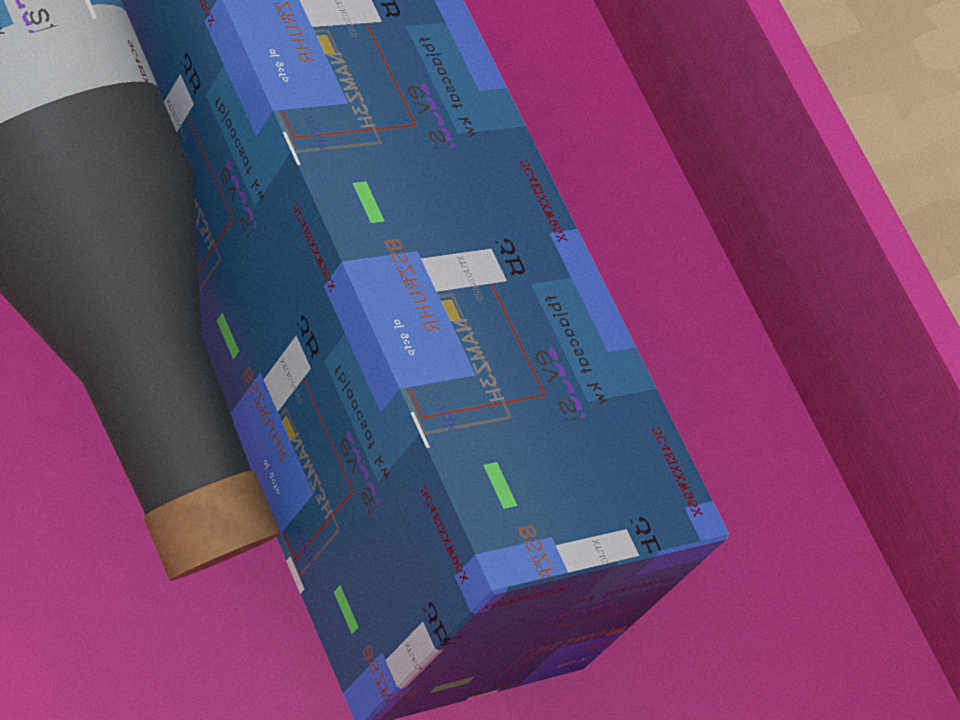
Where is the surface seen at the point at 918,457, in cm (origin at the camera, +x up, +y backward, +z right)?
(-2.4, -62.2, 10.6)

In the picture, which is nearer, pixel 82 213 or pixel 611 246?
pixel 82 213

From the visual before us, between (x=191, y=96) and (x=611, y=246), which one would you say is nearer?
(x=191, y=96)

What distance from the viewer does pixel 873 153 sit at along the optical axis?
0.732m

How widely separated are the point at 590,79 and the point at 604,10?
0.021m

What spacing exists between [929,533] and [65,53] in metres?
0.243

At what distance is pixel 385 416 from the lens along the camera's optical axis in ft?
1.970

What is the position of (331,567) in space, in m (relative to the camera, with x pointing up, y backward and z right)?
(-0.051, -0.629, -0.036)

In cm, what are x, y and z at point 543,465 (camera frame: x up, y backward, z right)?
(-2.5, -60.1, 1.5)

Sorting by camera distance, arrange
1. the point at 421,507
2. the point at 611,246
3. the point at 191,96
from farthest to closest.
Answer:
1. the point at 611,246
2. the point at 191,96
3. the point at 421,507

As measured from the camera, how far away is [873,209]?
593mm

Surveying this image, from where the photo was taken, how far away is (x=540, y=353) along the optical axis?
0.619 metres

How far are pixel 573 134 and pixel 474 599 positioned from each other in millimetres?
194

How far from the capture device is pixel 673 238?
71.9cm

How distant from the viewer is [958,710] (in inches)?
26.25

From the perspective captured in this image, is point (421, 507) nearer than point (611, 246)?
Yes

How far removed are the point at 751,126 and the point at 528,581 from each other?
0.462 ft

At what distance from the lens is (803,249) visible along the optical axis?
0.646 meters

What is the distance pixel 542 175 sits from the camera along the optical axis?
0.652 metres

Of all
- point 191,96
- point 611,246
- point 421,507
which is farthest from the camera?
point 611,246

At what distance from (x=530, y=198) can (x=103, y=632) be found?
16.1 cm

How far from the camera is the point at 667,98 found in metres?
0.713
